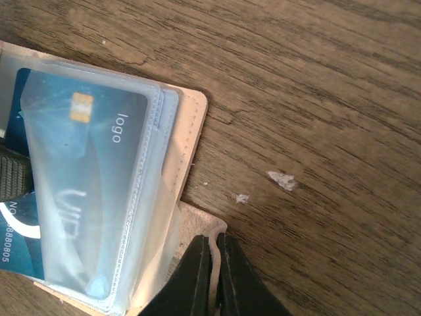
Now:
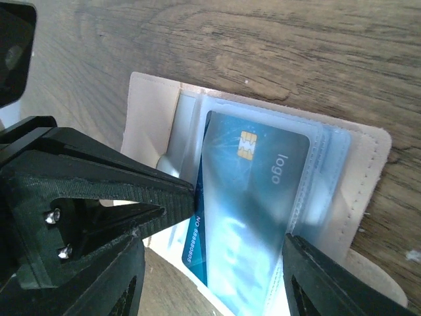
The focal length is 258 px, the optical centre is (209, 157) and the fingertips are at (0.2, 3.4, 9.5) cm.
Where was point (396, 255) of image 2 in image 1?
[229, 200]
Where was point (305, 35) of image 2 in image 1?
[163, 5]
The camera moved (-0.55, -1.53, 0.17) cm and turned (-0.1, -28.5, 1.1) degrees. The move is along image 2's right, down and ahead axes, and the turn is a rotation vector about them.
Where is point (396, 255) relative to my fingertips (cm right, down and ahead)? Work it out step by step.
Same point in image 1: (229, 200)
Lens distortion: small
Without the rotation = (229, 200) rotated by (0.1, 28.5, -1.1) degrees = (377, 206)
Shift in y = 206 - 255 = -49 px
Pixels from centre = 206 - 157 = 49 px
Depth = (focal length * move down - pixels from centre * move ahead) / shift = (258 * (-1.53) - 49 * 0.17) / (-49) = (-394.74 - 8.33) / (-49) = -403.07 / (-49) = 8.2 cm
Right of the camera ≈ 6.1 cm
Down from the camera ≈ 3.2 cm
From the fingertips = (right, down, depth) - fingertips = (6.1, 3.2, 8.2) - (0.2, 3.4, 9.5) = (5.9, -0.2, -1.3) cm
Is that point where the fingertips would close? no
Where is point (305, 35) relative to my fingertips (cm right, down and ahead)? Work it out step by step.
Same point in image 1: (163, 5)
Lens distortion: small
Without the rotation = (163, 5) rotated by (0.1, 28.5, -1.1) degrees = (292, -1)
Shift in y = -1 - 35 = -36 px
Pixels from centre = -1 - 157 = -158 px
Depth = (focal length * move down - pixels from centre * move ahead) / shift = (258 * (-1.53) - (-158) * 0.17) / (-36) = (-394.74 - (-26.86)) / (-36) = -367.88 / (-36) = 10.2 cm
Right of the camera = (x - centre x) * depth / focal length = (305 - 209) * 10.2 / 258 = 3.8 cm
Down from the camera = (y - centre y) * depth / focal length = (35 - 157) * 10.2 / 258 = -4.8 cm
From the fingertips = (right, down, depth) - fingertips = (3.8, -4.8, 10.2) - (0.2, 3.4, 9.5) = (3.6, -8.2, 0.7) cm
Is that point where the fingertips would close? no
